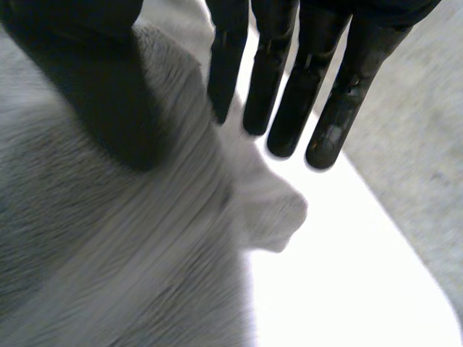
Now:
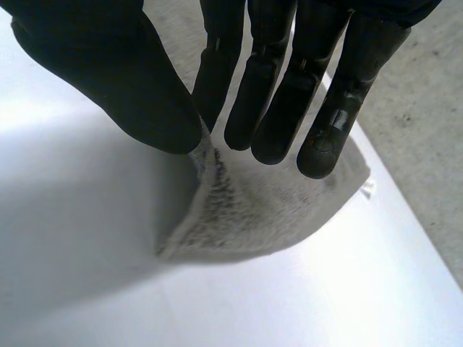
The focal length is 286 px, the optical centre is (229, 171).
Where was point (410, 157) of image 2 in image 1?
[358, 131]
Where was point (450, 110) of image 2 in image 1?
[390, 81]
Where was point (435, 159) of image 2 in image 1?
[380, 131]
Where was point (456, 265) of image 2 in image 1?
[406, 227]
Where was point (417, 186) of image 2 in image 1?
[367, 158]
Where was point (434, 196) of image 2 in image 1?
[383, 167]
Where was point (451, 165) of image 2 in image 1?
[396, 136]
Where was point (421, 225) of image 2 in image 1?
[374, 195]
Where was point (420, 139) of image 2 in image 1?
[366, 113]
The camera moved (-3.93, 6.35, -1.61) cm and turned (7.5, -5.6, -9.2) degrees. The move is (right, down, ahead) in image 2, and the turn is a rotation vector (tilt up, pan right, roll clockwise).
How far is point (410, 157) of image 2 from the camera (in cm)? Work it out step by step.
Same point in image 1: (358, 131)
Lens distortion: small
With the camera's turn undone = (358, 131) rotated by (-7.5, 5.6, 9.2) degrees = (394, 192)
Parallax in y = 192 - 157 = 35 px
Pixels from centre = 192 - 171 = 21 px
Depth = (focal length * move down - pixels from centre * move ahead) / parallax = (286 * 6.35 - 21 * (-1.61)) / 35 = (1816.1 - (-33.81)) / 35 = 1849.91 / 35 = 52.9 cm
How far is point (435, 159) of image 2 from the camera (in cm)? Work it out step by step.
Same point in image 1: (380, 131)
Lens distortion: small
With the camera's turn undone = (380, 131) rotated by (-7.5, 5.6, 9.2) degrees = (419, 196)
Parallax in y = 196 - 159 = 37 px
Pixels from centre = 196 - 171 = 25 px
Depth = (focal length * move down - pixels from centre * move ahead) / parallax = (286 * 6.35 - 25 * (-1.61)) / 37 = (1816.1 - (-40.25)) / 37 = 1856.35 / 37 = 50.2 cm
